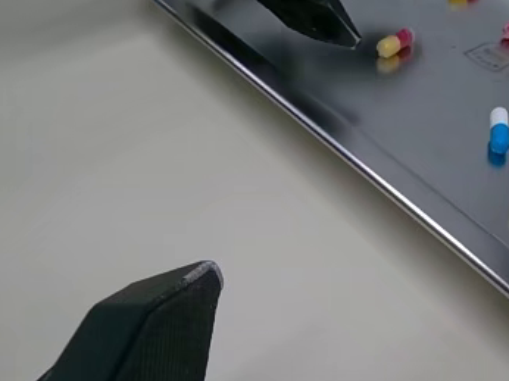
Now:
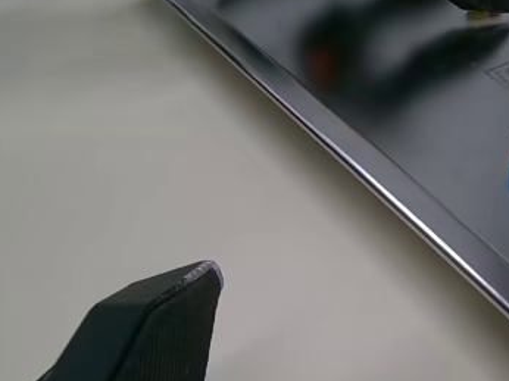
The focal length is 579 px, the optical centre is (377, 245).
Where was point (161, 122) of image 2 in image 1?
[164, 122]
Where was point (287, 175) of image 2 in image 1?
[282, 162]
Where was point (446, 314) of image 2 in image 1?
[429, 276]
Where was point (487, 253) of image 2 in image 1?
[459, 217]
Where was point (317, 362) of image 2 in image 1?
[313, 324]
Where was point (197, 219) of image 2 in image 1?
[202, 206]
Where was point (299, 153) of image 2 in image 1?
[292, 141]
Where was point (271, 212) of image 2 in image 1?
[268, 196]
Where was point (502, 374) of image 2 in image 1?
[480, 325]
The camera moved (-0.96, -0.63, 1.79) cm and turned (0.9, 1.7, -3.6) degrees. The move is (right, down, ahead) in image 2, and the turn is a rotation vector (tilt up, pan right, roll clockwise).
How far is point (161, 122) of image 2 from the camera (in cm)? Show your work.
Same point in image 1: (164, 122)
Lens distortion: small
Corrected for the turn = (164, 122) rotated by (-0.9, -1.7, 3.6) degrees = (153, 116)
Disparity in x = 153 − 161 = -8 px, too small to triangulate
Depth by eye ≈ 21.3 cm
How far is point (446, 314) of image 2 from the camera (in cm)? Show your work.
Same point in image 1: (429, 276)
Lens distortion: small
Corrected for the turn = (429, 276) rotated by (-0.9, -1.7, 3.6) degrees = (409, 288)
Disparity in x = 409 − 446 = -37 px
Pixels from centre = 409 − 377 = 32 px
Depth = (focal length × move right − pixels from centre × move ahead) ÷ disparity = (579 × (-0.96) − 32 × 1.79) ÷ (-37) = (-555.84 − 57.28) ÷ (-37) = -613.12 ÷ (-37) = 16.6 cm
